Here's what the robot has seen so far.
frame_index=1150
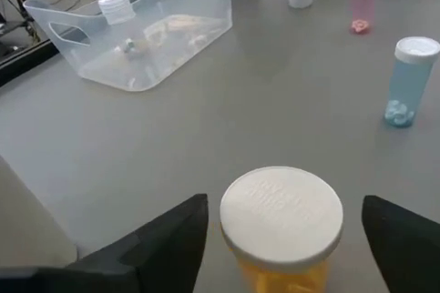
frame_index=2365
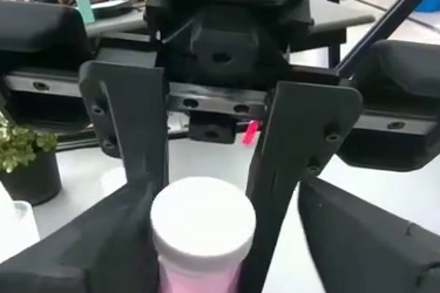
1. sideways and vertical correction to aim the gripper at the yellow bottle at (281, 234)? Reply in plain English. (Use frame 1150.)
The alignment correction needed for the yellow bottle at (281, 234) in the gripper frame is 0.3 centimeters to the left and 0.0 centimeters down.
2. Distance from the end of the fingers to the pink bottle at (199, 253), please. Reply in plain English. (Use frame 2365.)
From the fingertips, the distance to the pink bottle at (199, 253) comes to 2.9 centimeters.
